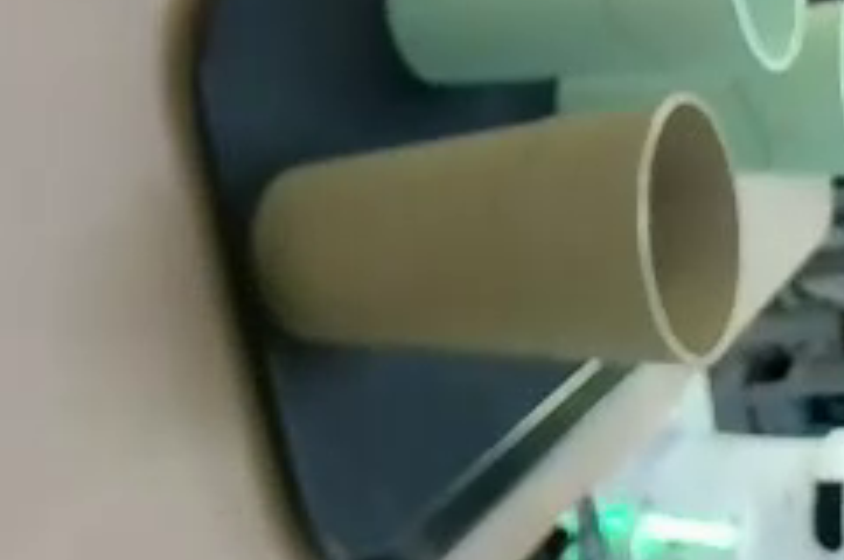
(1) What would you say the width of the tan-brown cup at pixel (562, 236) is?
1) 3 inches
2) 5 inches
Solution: 1
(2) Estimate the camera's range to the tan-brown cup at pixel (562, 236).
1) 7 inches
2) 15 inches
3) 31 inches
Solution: 2
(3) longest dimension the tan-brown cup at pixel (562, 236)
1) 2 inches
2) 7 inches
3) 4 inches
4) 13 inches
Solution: 2
